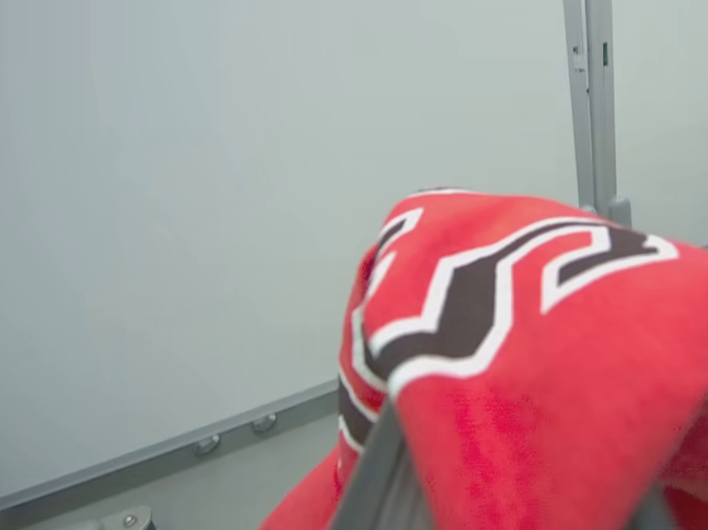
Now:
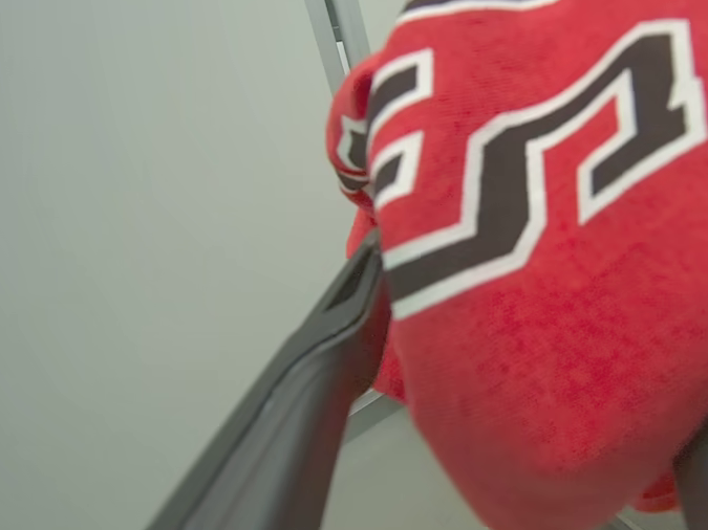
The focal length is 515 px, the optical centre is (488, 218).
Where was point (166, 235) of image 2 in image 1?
[385, 119]
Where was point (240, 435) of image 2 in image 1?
on the gripper
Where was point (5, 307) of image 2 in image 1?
[246, 165]
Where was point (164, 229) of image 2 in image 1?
[384, 114]
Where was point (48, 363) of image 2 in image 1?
[275, 223]
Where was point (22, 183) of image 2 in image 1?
[271, 50]
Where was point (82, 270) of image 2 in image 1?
[311, 142]
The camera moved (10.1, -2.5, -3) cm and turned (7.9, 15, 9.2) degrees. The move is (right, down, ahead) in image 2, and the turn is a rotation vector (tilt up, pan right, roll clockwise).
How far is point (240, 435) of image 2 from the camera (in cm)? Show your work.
Same point in image 1: it moves with the camera, so can't triangulate
Estimated depth ≈ 6.4 cm
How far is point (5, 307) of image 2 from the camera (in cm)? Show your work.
Same point in image 1: (246, 165)
Lens distortion: too large to triangulate
Estimated depth ≈ 57.1 cm
